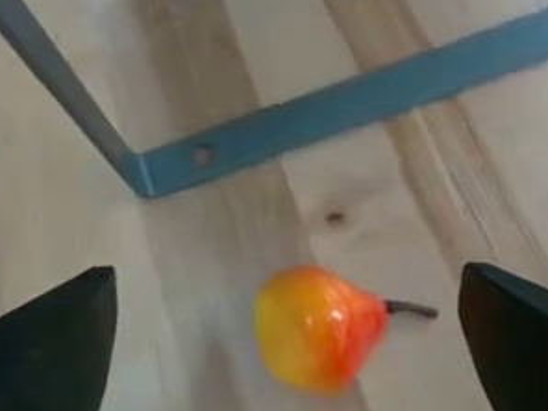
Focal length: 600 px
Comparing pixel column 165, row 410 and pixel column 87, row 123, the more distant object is pixel column 165, row 410.
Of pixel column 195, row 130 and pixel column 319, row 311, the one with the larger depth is pixel column 195, row 130.
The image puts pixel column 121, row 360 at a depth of 163 mm.
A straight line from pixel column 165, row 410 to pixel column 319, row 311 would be 53 mm long.
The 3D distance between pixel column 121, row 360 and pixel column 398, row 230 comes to 84 mm.
